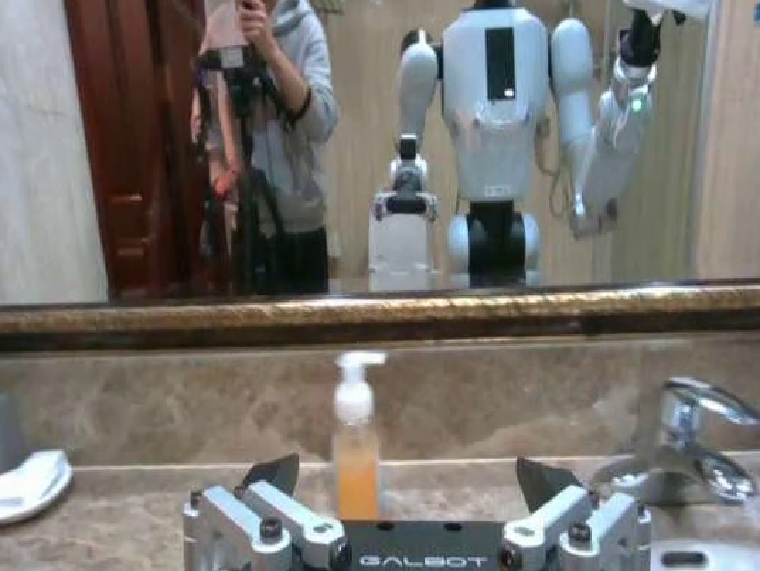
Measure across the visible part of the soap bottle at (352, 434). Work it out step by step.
Real span ~ 3.8 cm
Opposite edges: (334, 434), (376, 436)
Span in the image = sqrt((376 - 334)**2 + (436 - 434)**2) = 42 px
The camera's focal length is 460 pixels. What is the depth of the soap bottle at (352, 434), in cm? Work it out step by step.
Distance from the camera = focal length * real span / span in the image = 460 * 3.8 / 42 = 41.6 cm
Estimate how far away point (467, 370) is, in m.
0.48
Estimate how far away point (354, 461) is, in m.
0.40
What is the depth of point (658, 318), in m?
0.47
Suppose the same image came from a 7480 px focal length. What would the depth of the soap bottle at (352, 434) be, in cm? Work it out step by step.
Distance from the camera = focal length * real span / span in the image = 7480 * 3.8 / 42 = 676.8 cm
